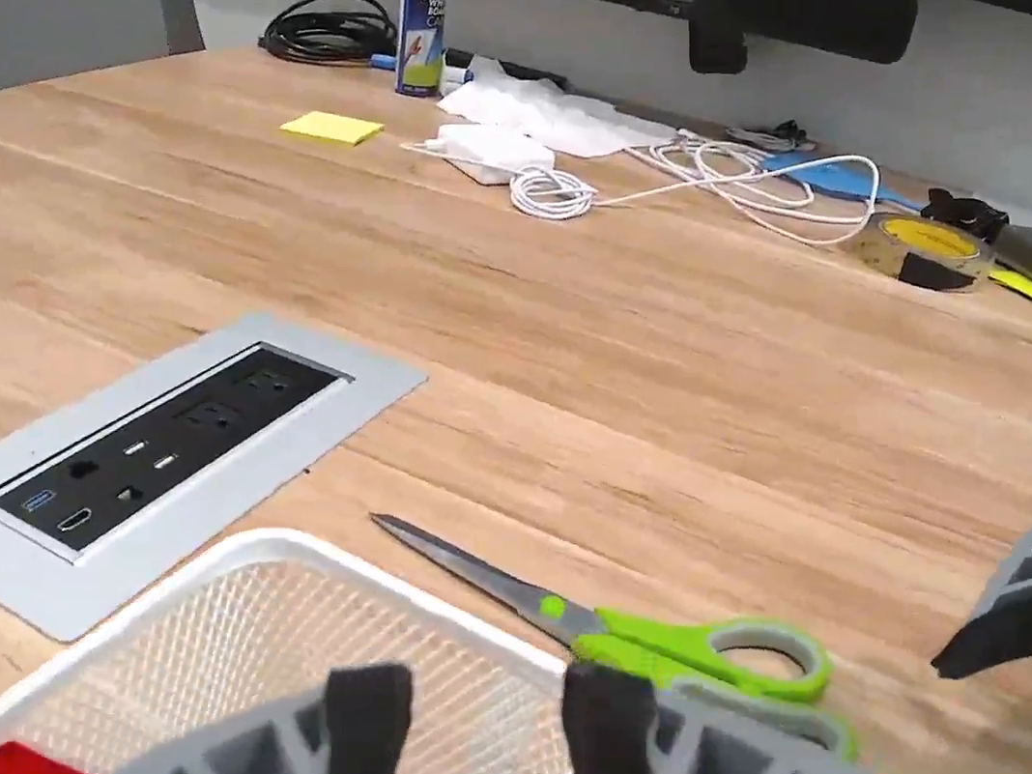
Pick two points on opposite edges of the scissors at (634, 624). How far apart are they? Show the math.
True size: about 17.8 cm
Opposite edges: (391, 534), (820, 693)
Size in the image = sqrt((820 - 391)^2 + (693 - 534)^2) = 458 px
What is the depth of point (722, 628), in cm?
35.4
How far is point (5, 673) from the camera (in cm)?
30.4
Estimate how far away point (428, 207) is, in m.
0.74
